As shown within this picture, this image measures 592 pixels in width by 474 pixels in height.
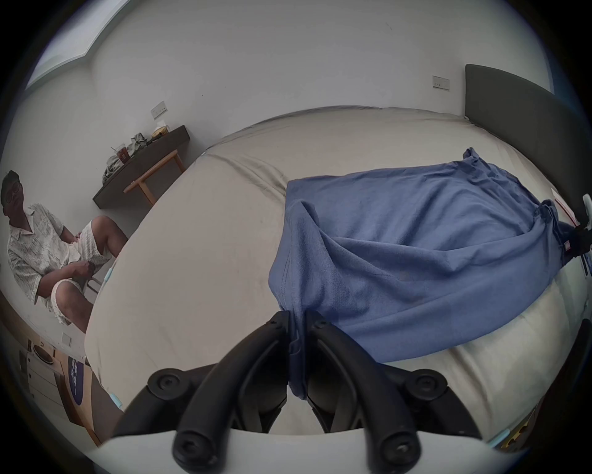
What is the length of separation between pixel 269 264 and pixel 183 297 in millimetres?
159

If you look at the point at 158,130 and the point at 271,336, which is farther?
the point at 158,130

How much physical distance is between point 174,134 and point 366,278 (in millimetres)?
1486

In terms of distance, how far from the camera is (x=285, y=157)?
49.5 centimetres

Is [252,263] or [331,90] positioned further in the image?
[331,90]

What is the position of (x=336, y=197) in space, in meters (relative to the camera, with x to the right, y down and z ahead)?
(0.067, -0.067, 0.283)

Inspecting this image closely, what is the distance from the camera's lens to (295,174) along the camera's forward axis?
407 mm

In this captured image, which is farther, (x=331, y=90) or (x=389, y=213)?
(x=331, y=90)

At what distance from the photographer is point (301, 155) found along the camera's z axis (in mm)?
483

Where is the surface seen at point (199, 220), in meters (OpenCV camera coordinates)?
(-0.234, -0.041, 0.381)

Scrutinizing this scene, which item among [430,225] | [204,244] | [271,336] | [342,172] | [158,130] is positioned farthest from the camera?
[158,130]

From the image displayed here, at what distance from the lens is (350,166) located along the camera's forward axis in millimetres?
380

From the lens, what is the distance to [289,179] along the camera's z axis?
0.396 meters

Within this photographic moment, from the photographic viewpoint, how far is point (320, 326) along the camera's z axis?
8.4cm

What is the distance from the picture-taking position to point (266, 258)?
257mm

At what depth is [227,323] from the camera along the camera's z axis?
199 millimetres

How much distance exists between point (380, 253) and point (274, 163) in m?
0.421

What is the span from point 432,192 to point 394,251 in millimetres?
175

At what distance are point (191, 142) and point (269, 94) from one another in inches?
29.48

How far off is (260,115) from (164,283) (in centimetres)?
121.7

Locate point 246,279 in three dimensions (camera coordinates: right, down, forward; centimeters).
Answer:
(-7.1, 5.9, 24.0)

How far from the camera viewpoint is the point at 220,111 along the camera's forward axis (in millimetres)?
989

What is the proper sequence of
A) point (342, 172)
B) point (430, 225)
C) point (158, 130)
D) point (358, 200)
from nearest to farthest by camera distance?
point (430, 225), point (358, 200), point (342, 172), point (158, 130)
